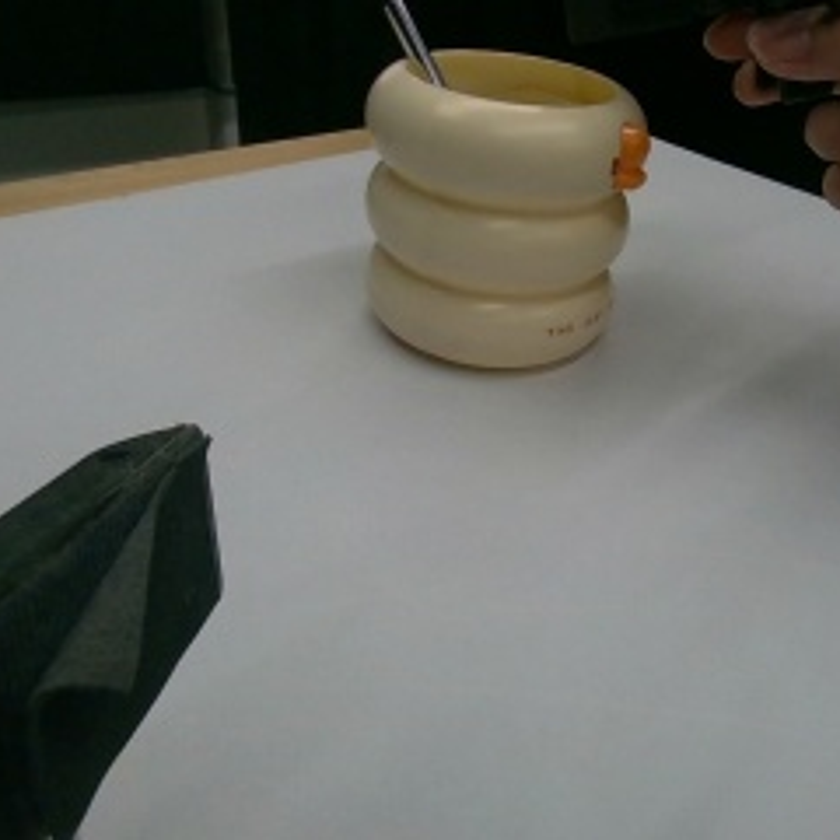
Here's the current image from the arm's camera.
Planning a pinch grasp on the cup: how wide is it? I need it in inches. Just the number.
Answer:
3.7
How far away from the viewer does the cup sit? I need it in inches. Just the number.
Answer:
9.5
